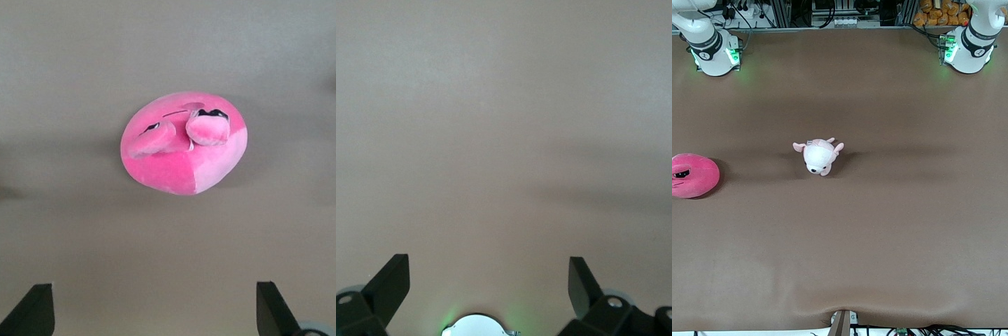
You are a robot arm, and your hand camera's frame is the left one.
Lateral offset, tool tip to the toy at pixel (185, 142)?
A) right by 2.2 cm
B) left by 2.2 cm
A
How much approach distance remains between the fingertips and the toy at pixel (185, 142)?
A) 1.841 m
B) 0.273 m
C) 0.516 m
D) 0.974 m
B
